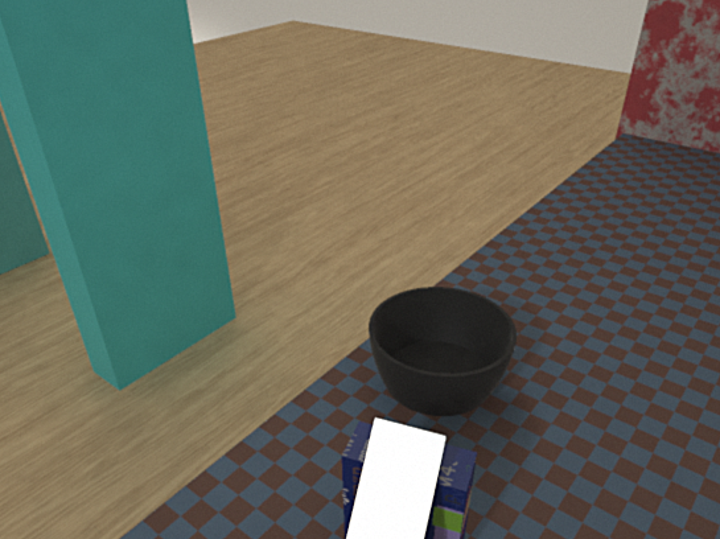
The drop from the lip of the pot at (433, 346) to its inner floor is 5.6 centimeters.
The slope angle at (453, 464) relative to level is 0 degrees.
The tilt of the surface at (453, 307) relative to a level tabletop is 80 degrees.
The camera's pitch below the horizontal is 32 degrees.
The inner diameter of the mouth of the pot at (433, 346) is 12.5 centimeters.
